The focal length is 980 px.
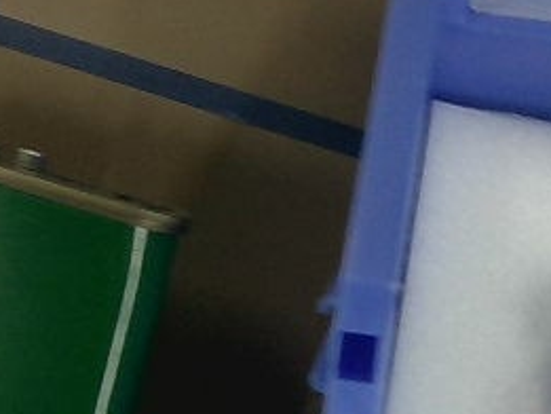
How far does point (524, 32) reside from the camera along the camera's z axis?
0.857 feet

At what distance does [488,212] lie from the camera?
29.7 cm

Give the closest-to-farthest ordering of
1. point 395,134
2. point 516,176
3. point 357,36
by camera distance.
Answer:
1. point 395,134
2. point 516,176
3. point 357,36

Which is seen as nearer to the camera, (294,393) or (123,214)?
(123,214)

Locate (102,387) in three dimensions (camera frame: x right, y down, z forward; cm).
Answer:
(-4.9, 5.1, 28.0)

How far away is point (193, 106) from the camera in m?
0.341

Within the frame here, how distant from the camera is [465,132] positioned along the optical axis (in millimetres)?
296

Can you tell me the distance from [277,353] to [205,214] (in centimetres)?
5.4

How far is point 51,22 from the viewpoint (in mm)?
346

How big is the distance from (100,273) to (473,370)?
118 millimetres

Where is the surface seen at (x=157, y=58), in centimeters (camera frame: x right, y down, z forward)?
(-4.0, -5.0, 34.2)

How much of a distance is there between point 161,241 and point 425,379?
0.307ft

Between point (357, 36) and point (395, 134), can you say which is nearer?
point (395, 134)

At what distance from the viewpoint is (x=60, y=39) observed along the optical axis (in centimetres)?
34.6

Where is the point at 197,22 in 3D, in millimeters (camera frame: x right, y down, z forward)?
(-26, -62, 339)

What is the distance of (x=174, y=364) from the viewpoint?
347 mm

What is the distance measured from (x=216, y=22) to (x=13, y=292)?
117 millimetres

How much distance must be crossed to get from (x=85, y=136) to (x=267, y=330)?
0.091 m

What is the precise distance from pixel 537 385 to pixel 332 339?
125mm

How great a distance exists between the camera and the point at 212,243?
13.49 inches

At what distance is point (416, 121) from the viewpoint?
229mm

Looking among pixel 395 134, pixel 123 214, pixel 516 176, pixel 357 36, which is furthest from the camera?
pixel 357 36
